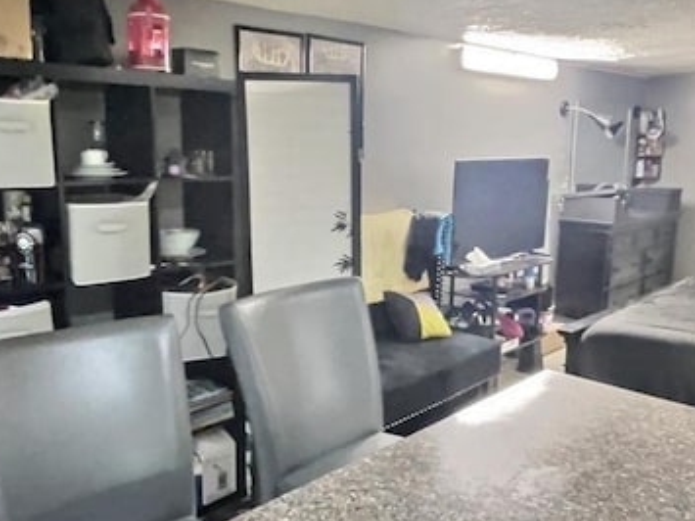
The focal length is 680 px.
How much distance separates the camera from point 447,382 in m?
3.07

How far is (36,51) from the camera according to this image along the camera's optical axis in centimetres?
210

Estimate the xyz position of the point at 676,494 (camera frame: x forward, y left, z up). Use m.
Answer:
(1.20, -0.58, -0.41)

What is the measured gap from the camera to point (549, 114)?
16.2ft

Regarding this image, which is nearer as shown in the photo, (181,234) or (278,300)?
(278,300)

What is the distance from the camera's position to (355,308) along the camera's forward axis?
1889 mm

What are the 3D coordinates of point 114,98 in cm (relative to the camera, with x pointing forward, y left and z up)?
(248, 86, 60)

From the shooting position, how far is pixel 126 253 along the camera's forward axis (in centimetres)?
229

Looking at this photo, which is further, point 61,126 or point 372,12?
point 372,12

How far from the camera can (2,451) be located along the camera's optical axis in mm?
1300

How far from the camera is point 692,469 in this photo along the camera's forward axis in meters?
1.30

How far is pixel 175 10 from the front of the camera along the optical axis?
8.85 ft

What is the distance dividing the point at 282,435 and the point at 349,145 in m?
1.70

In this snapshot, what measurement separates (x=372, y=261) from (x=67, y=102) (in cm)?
173

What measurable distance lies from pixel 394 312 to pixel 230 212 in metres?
1.18

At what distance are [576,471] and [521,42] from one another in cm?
324

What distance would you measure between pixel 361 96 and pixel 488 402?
2230 mm

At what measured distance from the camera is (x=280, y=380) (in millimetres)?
1701

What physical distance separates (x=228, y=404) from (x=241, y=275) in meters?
0.52

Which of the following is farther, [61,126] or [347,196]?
[347,196]

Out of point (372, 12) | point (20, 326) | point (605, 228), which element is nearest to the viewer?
point (20, 326)

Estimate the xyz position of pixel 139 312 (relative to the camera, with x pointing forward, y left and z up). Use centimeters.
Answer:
(253, 78, -20)

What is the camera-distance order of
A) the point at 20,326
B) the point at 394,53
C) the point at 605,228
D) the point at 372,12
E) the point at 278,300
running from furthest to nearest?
the point at 605,228, the point at 394,53, the point at 372,12, the point at 20,326, the point at 278,300
